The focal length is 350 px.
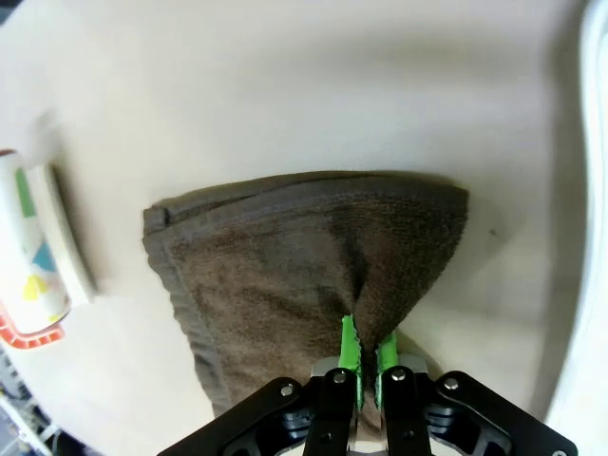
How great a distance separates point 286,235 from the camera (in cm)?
14.0

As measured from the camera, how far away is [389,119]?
0.12 m

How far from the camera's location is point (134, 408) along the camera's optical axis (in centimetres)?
28.4

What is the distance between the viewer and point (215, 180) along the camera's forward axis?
156 mm

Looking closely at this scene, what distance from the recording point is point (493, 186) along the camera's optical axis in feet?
0.38

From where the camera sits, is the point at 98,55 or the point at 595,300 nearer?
the point at 595,300

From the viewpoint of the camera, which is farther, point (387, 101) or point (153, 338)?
point (153, 338)

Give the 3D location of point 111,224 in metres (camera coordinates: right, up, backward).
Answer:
(-0.115, 0.008, -0.192)

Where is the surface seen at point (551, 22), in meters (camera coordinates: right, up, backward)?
(0.094, 0.080, -0.085)

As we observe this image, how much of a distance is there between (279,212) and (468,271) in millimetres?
81

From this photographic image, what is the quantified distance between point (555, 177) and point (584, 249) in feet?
0.12

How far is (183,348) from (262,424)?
0.14 m

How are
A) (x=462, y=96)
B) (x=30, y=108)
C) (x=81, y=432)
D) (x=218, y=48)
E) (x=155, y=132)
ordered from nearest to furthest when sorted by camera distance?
(x=462, y=96) < (x=218, y=48) < (x=155, y=132) < (x=30, y=108) < (x=81, y=432)

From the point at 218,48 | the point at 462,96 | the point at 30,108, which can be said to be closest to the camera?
the point at 462,96

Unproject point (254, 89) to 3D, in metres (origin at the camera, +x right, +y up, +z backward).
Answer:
(-0.018, 0.061, -0.134)

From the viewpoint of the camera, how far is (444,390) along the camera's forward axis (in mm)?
87

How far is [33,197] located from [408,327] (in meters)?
0.24

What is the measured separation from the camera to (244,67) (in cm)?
13.1

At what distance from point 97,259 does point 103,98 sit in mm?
109

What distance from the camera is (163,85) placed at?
14.6 cm

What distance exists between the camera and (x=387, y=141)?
0.409 feet

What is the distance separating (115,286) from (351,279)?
0.17 metres
